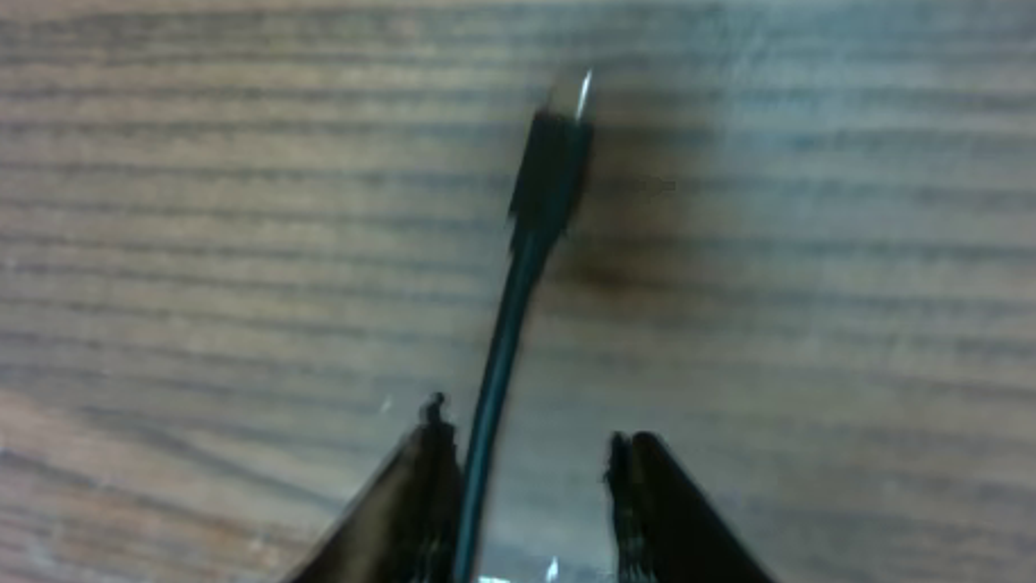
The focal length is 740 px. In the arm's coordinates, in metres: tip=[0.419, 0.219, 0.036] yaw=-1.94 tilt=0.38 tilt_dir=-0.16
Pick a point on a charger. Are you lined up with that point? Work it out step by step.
Charger: pixel (515, 293)
Where the gripper would land: (573, 371)
Offset right in the image ≈ -0.010 m
Offset up in the image ≈ 0.015 m
Image right, in the arm's axes = (cos(yaw), sin(yaw)) = (cos(-1.94), sin(-1.94)) = (-0.361, -0.933)
Image up, in the arm's axes = (-sin(yaw), cos(yaw)) = (0.933, -0.361)
Move = offset right · image right + offset up · image up = -0.010 · (-0.361, -0.933) + 0.015 · (0.933, -0.361) = (0.018, 0.004) m
Goal = tip + move = (0.419, 0.219) + (0.018, 0.004) = (0.437, 0.223) m
Distance to move = √(0.018² + 0.004²) = 0.018 m
Lined up (within 0.02 m)? 0.018 < 0.02, so yes
